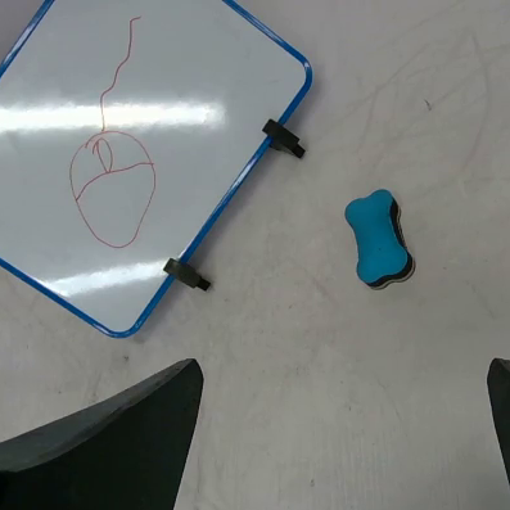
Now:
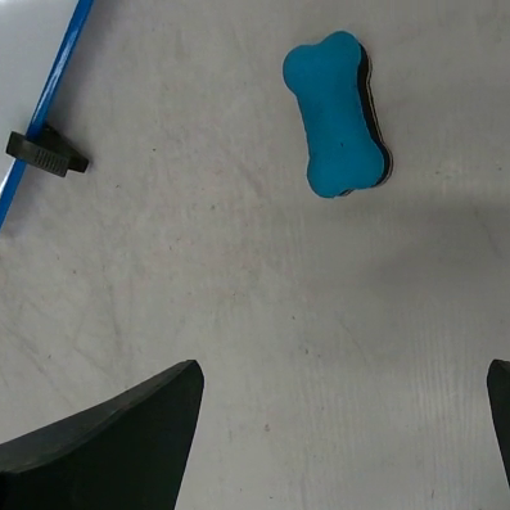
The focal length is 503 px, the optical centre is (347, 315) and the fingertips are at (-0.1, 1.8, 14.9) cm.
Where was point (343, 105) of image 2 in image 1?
[381, 226]
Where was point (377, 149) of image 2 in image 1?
[402, 249]
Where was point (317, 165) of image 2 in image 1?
[363, 262]
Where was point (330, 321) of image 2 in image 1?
[369, 381]
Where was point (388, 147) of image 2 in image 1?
[412, 256]
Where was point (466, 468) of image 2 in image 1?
[487, 507]
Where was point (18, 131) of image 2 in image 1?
[174, 258]
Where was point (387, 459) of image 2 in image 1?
[415, 503]
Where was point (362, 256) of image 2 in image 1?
[394, 329]
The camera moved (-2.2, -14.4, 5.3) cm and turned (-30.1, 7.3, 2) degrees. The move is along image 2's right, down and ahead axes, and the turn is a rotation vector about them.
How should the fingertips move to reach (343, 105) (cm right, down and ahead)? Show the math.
Match in image 1: (381, 226)
Lens distortion: small
Corrected for the turn = (381, 226) rotated by (30.1, -7.3, -2) degrees = (306, -110)
Parallax in y = -110 − 105 = -215 px
Pixels from centre = -110 − 315 = -425 px
Depth = (focal length × move down − pixels from centre × move ahead) / parallax = (503 × (-14.4) − (-425) × 5.3) / (-215) = (-7243.2 − (-2252.5)) / (-215) = -4990.7 / (-215) = 23.2 cm
Right of the camera = (x − centre x) × depth / focal length = (343 − 347) × 23.2 / 503 = -0.2 cm
Down from the camera = (y − centre y) × depth / focal length = (105 − 315) × 23.2 / 503 = -9.7 cm
Offset = (right, down, depth) − fingertips = (-0.2, -9.7, 23.2) − (-0.1, 1.8, 14.9) = (-0.1, -11.5, 8.3) cm
Between the fingers? no
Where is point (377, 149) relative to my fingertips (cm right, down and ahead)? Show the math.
Match in image 1: (402, 249)
Lens distortion: small
Corrected for the turn = (402, 249) rotated by (30.1, -7.3, -2) degrees = (333, -72)
Parallax in y = -72 − 149 = -221 px
Pixels from centre = -72 − 315 = -387 px
Depth = (focal length × move down − pixels from centre × move ahead) / parallax = (503 × (-14.4) − (-387) × 5.3) / (-221) = (-7243.2 − (-2051.1)) / (-221) = -5192.1 / (-221) = 23.5 cm
Right of the camera = (x − centre x) × depth / focal length = (377 − 347) × 23.5 / 503 = 1.4 cm
Down from the camera = (y − centre y) × depth / focal length = (149 − 315) × 23.5 / 503 = -7.8 cm
Offset = (right, down, depth) − fingertips = (1.4, -7.8, 23.5) − (-0.1, 1.8, 14.9) = (1.5, -9.6, 8.6) cm
Between the fingers? no
